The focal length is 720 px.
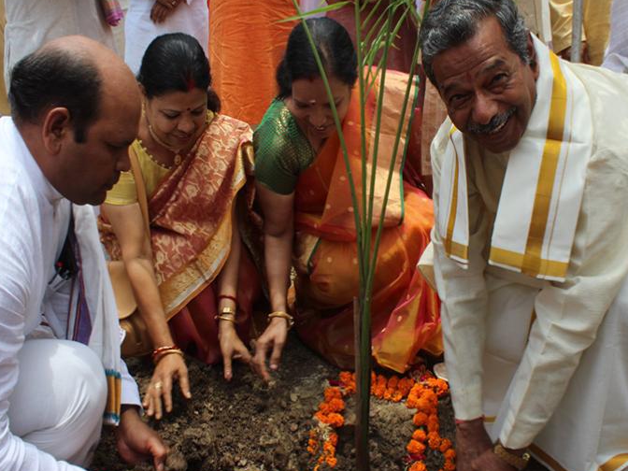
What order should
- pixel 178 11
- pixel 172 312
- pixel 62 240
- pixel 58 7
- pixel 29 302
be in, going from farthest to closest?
pixel 178 11 → pixel 58 7 → pixel 172 312 → pixel 62 240 → pixel 29 302

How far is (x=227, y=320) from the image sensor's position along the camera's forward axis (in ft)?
9.14

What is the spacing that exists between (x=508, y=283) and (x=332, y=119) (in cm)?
99

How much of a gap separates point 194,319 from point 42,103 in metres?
1.30

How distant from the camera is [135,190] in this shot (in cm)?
276

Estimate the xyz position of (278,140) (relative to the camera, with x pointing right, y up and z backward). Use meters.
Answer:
(-0.14, 0.37, -2.84)

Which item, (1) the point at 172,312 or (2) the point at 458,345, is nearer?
(2) the point at 458,345

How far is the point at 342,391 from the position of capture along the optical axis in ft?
8.79

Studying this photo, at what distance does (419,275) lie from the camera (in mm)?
2866

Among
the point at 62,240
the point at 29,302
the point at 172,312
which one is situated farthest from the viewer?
the point at 172,312

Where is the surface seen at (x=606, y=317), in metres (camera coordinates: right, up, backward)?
(0.80, -0.22, -1.96)

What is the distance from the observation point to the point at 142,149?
281 cm

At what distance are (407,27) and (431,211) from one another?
1.34 meters

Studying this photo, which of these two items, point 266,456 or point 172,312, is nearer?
point 266,456

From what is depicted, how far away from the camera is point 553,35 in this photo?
427 cm

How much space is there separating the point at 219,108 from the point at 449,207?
4.36ft

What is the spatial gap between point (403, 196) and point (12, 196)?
1.61 meters

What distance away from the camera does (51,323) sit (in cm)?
224

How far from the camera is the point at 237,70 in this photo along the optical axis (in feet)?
14.2

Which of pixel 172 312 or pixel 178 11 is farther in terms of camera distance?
pixel 178 11

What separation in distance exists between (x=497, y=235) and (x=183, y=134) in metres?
1.33

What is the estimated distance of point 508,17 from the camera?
184cm

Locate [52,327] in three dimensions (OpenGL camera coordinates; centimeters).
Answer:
(-80, -28, -224)
